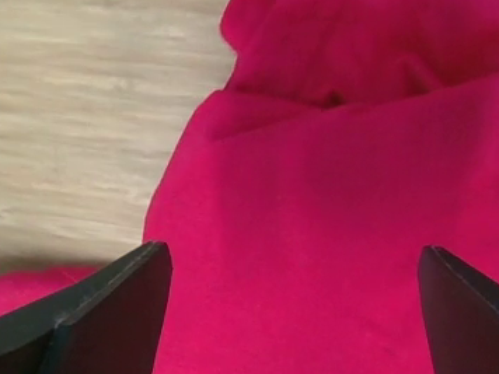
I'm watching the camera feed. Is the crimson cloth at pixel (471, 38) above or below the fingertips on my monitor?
In the photo, the crimson cloth at pixel (471, 38) is above the fingertips.

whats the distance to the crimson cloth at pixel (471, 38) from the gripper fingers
Something like 10.3 centimetres.

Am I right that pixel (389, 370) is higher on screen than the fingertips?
No.

